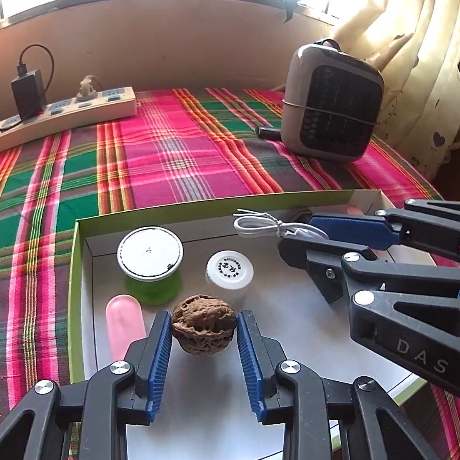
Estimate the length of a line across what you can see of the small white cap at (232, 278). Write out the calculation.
True size: about 2.6 cm
Endpoints: (206, 265), (248, 286)
Size in pixels = sqrt((248 - 206)^2 + (286 - 265)^2) = 47 px
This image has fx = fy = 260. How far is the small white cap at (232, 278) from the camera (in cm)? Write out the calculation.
Depth = focal length * true size / size in pixels = 260 * 2.6 / 47 = 14.4 cm
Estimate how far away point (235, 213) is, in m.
0.161
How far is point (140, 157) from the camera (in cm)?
23.7
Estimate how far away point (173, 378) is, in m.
0.121
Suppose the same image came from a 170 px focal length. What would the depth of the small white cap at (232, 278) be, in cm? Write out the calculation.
Depth = focal length * true size / size in pixels = 170 * 2.6 / 47 = 9.4 cm
